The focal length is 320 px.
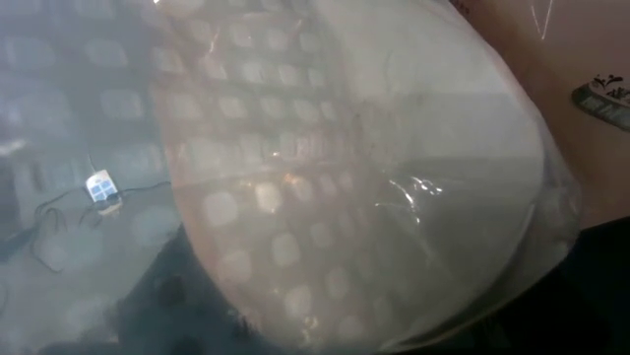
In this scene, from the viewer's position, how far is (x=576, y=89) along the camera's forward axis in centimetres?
10.7

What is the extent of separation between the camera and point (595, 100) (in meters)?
0.104
